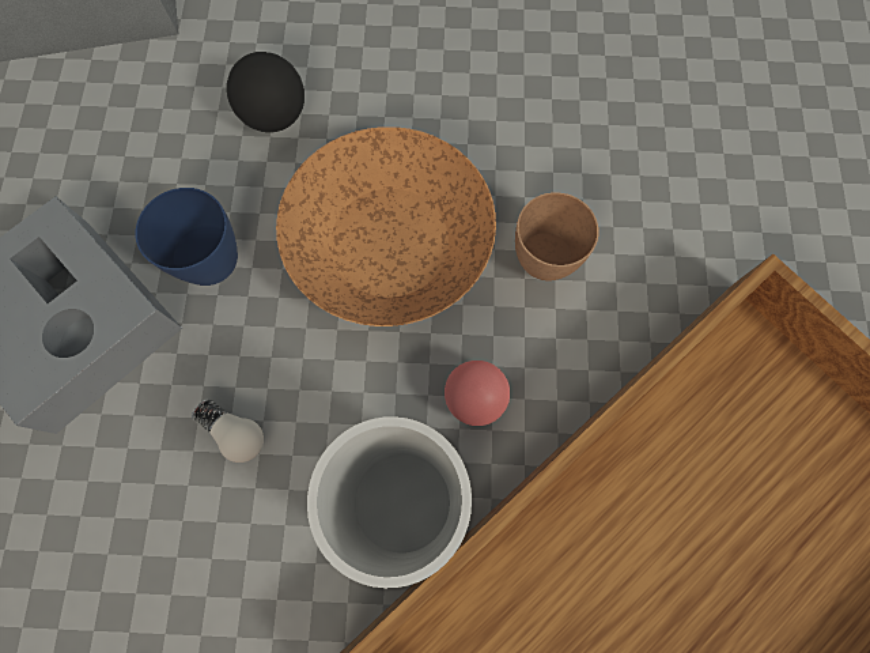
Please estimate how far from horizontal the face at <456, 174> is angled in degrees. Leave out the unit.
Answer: 47
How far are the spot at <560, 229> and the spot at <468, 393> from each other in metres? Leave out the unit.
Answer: 0.149
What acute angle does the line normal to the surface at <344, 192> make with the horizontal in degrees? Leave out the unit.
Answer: 49
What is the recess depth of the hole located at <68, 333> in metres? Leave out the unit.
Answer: 0.020
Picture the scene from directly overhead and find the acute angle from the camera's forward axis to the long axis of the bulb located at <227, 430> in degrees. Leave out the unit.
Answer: 54
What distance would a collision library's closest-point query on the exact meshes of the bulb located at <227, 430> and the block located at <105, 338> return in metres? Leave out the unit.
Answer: 0.059
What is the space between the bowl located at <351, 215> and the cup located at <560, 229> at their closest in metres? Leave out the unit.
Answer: 0.014
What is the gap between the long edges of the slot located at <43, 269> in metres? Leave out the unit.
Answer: 0.023
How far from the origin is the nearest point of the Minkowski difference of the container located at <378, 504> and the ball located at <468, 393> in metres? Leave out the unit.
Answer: 0.027
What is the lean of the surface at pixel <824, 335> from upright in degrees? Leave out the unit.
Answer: 0
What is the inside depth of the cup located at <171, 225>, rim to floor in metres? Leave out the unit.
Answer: 0.043
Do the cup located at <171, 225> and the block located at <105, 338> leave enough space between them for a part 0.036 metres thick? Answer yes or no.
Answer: no
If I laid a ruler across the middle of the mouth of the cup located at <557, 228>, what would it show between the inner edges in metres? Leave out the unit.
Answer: 0.052
